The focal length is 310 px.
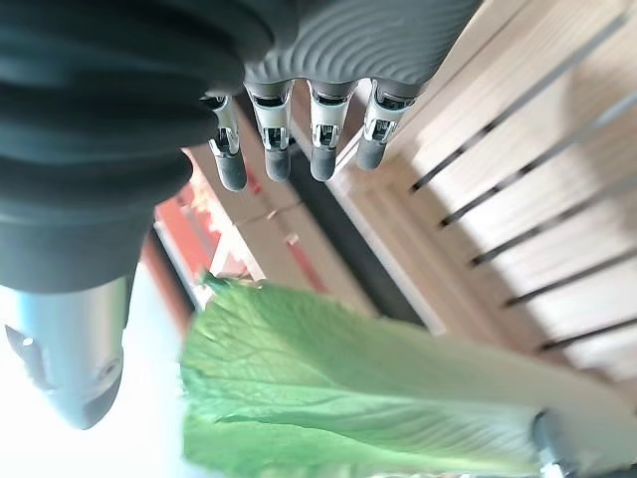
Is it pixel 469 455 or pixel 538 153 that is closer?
pixel 469 455

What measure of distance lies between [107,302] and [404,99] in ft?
0.38

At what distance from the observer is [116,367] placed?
9.1 cm

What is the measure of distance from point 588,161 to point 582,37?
0.490 ft

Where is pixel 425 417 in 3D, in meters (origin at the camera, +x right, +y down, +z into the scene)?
(0.035, 0.046, 0.090)

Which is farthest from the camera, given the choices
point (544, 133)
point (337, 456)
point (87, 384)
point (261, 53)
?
point (544, 133)

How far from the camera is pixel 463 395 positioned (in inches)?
3.67

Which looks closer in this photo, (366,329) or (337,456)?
(366,329)

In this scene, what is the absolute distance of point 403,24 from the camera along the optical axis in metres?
0.07

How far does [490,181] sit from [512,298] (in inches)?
7.40

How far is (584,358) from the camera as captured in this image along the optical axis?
457 mm

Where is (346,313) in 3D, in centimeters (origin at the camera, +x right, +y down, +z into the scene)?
(1.3, 1.7, 9.1)

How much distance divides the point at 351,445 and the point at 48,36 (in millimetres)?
163

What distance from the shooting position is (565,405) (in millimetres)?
86

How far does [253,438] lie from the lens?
0.15m

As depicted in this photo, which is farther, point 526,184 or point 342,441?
point 526,184

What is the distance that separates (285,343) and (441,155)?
20.69 inches

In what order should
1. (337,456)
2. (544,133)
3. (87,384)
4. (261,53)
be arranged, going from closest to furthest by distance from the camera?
1. (261,53)
2. (87,384)
3. (337,456)
4. (544,133)

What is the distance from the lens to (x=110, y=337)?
0.08 m

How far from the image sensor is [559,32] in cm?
38.5

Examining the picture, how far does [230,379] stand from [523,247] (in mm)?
528

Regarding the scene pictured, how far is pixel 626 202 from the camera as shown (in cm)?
38.9

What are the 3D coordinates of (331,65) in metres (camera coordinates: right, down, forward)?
(0.008, -0.047, 0.079)
